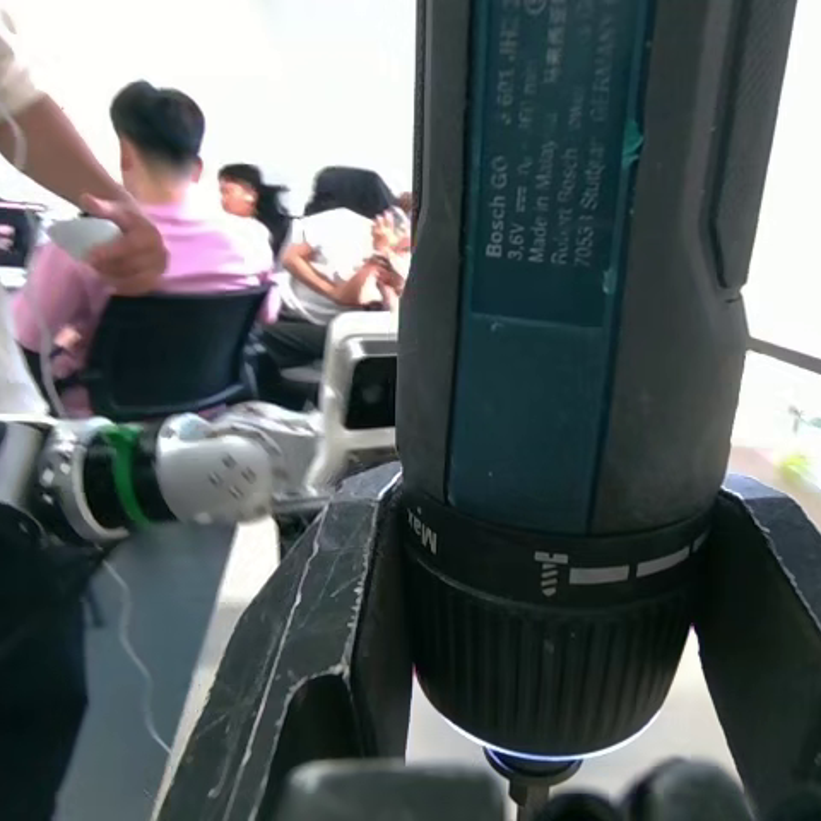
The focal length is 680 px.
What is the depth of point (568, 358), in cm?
6.3
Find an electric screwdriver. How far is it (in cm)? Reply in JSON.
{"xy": [573, 320], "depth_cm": 6.2}
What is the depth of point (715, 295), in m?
0.064
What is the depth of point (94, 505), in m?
0.345
